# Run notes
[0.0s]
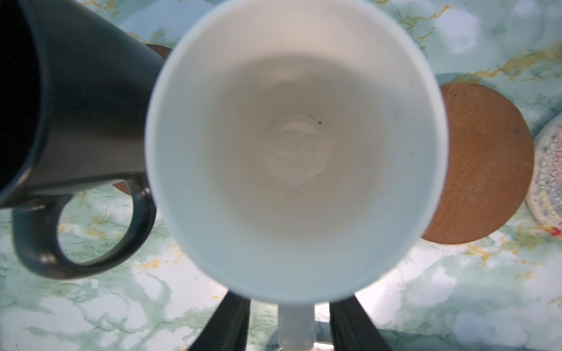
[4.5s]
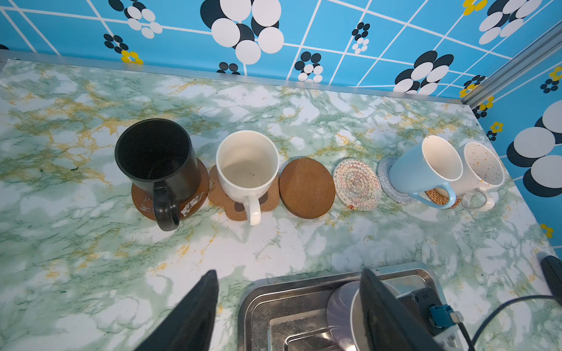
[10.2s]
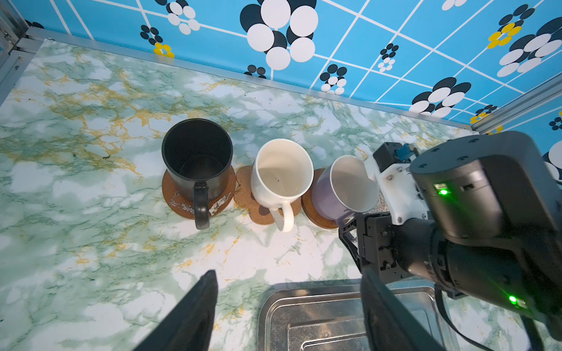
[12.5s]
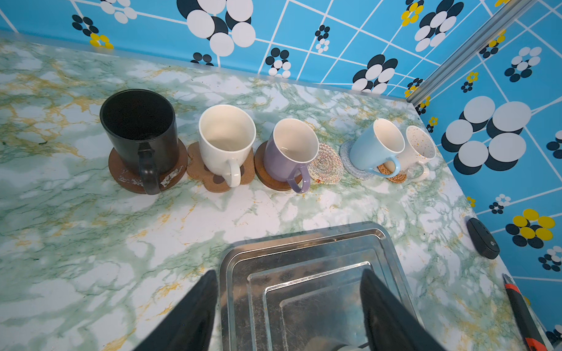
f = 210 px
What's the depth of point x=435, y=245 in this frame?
49.4 cm
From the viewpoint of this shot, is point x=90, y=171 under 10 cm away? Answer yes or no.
No
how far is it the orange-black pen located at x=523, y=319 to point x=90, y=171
89.1 cm
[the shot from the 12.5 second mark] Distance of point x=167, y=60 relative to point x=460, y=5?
75.5 cm
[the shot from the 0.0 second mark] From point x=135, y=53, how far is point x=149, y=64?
0.8 cm
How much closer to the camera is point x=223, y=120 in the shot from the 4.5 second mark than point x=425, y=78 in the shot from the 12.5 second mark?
31.8 cm
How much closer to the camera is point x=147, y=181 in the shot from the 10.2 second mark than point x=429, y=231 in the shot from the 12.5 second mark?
18.2 cm
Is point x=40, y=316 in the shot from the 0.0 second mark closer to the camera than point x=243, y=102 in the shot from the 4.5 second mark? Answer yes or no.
Yes
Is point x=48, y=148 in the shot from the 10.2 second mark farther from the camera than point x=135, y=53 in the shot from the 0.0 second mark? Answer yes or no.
Yes
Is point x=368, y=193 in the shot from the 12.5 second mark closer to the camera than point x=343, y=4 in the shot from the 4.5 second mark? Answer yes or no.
No
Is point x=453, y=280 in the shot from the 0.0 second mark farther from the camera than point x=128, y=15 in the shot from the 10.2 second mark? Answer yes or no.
No
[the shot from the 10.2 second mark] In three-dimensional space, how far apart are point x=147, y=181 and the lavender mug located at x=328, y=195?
27.9 cm
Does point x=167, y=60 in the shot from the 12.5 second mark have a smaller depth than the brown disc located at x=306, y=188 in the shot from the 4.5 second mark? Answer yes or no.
No
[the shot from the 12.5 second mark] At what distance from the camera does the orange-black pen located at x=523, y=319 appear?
46.4 cm
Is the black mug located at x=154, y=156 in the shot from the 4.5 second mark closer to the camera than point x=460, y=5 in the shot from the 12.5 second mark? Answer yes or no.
Yes
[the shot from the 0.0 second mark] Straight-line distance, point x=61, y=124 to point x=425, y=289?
23.7 cm
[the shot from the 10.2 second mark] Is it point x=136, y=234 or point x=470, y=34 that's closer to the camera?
Point x=136, y=234
